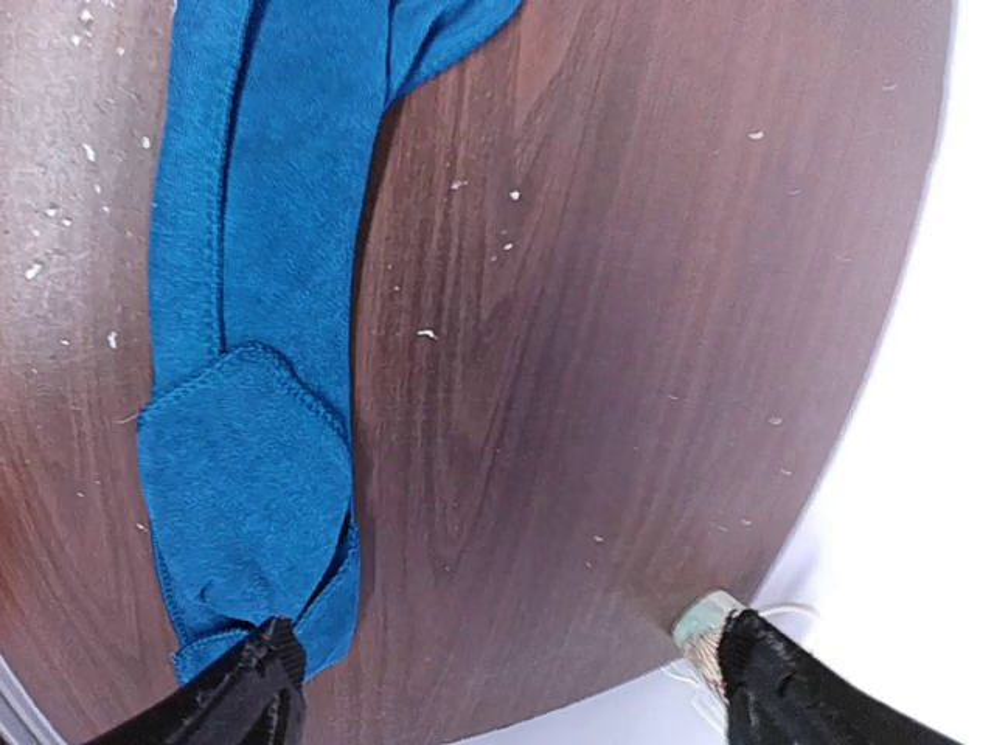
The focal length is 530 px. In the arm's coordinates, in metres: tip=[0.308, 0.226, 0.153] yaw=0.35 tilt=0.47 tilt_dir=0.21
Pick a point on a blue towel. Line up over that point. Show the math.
Blue towel: pixel (284, 86)
Where the gripper would land: (353, 372)
Error right in the image ≈ -0.013 m
Error up in the image ≈ 0.107 m
Image right, in the arm's axes = (cos(yaw), sin(yaw)) = (cos(0.35), sin(0.35)) = (0.939, 0.343)
Image up, in the arm's axes = (-sin(yaw), cos(yaw)) = (-0.343, 0.939)
Move = error right · image right + error up · image up = -0.013 · (0.939, 0.343) + 0.107 · (-0.343, 0.939) = (-0.049, 0.096) m
New position = tip + move = (0.308, 0.226) + (-0.049, 0.096) = (0.259, 0.322) m
Distance to move = √((-0.049)² + 0.096²) = 0.108 m
Lined up before moving (within 0.02 m)? 0.108 ≥ 0.02, so no
